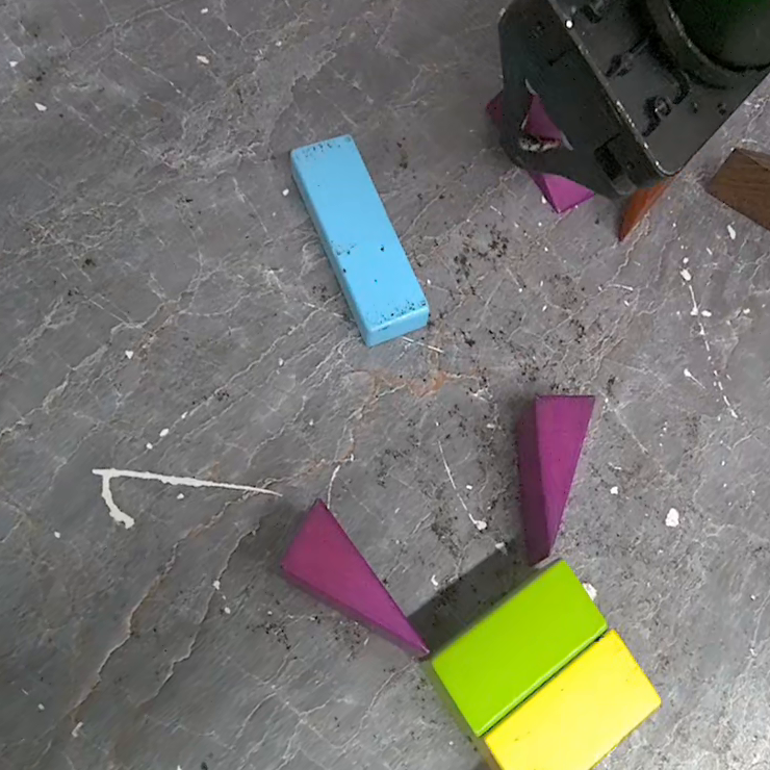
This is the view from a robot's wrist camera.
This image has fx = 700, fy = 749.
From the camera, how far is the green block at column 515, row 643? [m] roughly 0.239 metres
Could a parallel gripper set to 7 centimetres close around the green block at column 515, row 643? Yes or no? yes
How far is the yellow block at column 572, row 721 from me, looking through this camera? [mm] roughly 236 millimetres
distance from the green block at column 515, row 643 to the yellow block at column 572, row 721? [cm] roughly 3.1 centimetres
